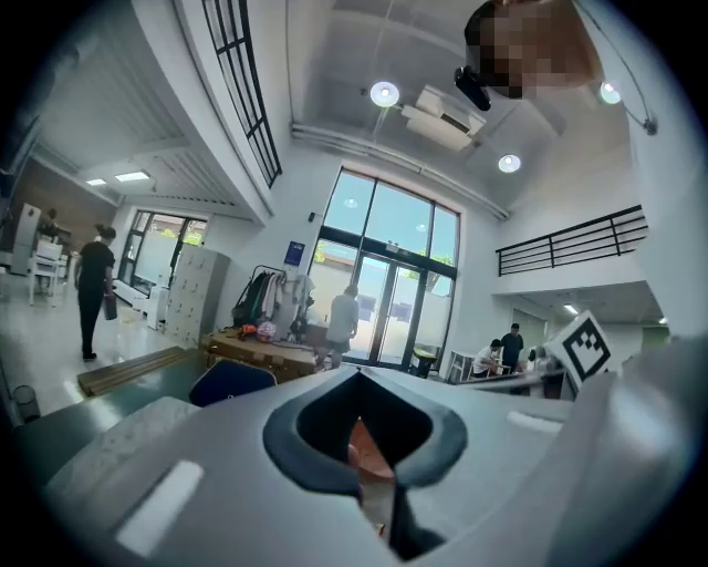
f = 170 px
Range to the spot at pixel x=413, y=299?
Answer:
364.3 cm
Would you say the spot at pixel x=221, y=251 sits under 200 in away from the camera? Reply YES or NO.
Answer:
YES
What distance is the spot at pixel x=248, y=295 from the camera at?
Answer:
240.1 cm
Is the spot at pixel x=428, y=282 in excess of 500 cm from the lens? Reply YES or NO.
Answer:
NO
